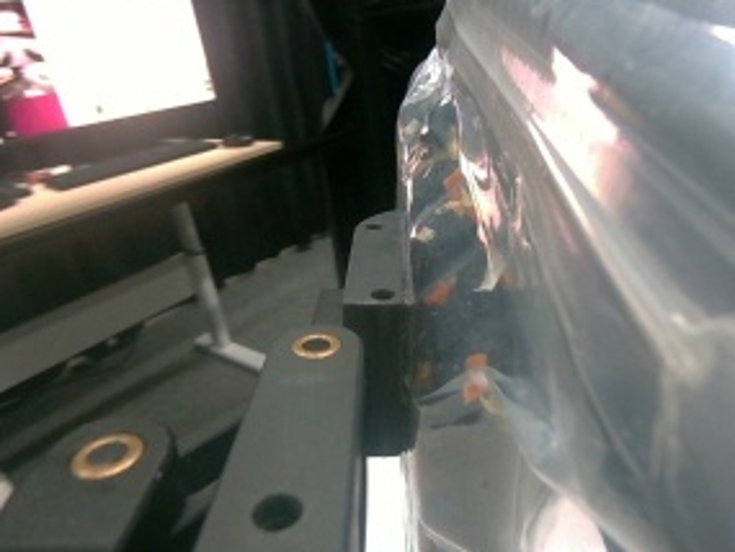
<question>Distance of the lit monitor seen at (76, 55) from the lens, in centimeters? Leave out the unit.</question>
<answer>157.0</answer>
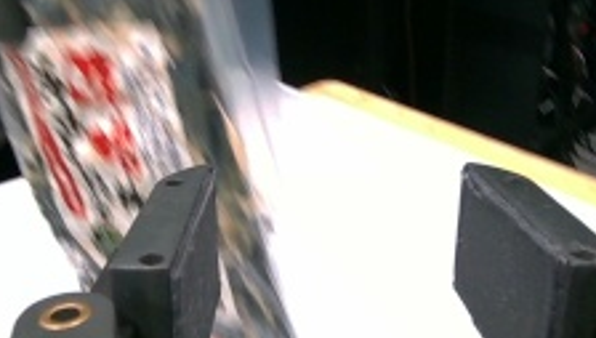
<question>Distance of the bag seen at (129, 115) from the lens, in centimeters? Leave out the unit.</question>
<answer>20.1</answer>
